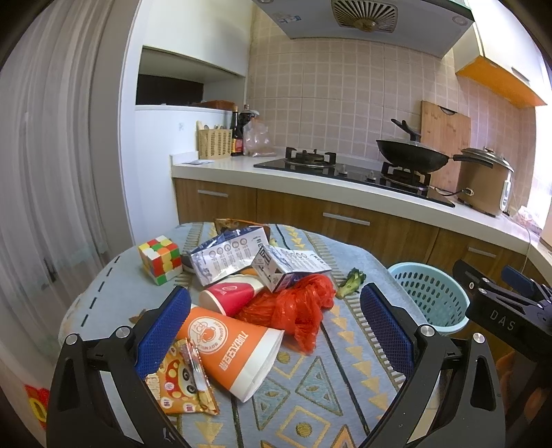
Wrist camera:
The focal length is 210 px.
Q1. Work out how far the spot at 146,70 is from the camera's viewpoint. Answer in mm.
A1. Roughly 682 mm.

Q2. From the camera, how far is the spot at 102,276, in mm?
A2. About 290 mm.

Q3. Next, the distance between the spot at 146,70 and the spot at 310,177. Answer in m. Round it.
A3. Roughly 0.98 m.

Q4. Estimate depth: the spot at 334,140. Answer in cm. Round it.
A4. Roughly 105 cm.

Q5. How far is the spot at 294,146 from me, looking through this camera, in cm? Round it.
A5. 114 cm, roughly.

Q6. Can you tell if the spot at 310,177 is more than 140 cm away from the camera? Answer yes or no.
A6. no

